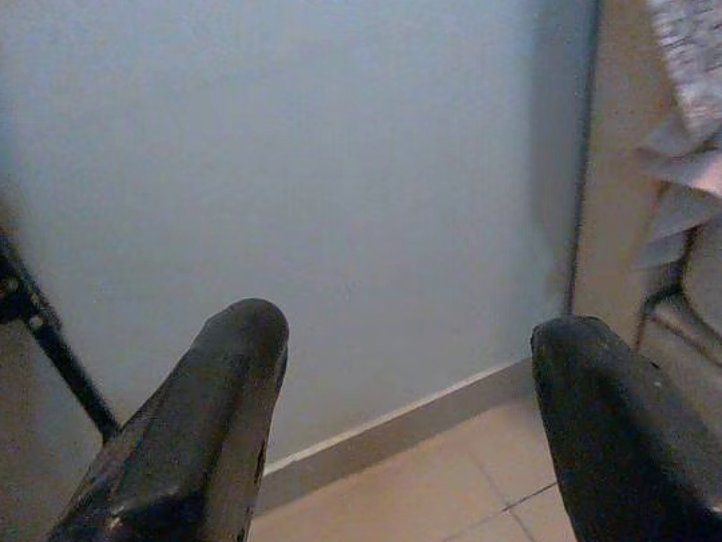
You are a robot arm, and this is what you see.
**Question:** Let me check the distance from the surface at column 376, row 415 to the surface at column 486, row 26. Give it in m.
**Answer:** 0.626 m.

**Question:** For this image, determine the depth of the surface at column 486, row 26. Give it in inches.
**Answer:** 26.7 in.

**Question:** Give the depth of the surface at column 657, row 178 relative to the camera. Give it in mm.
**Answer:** 650 mm.

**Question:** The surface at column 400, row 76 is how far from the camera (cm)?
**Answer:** 66.6 cm.

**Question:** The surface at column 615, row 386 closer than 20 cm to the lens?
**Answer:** Yes.

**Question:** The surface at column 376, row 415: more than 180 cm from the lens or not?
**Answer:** No.

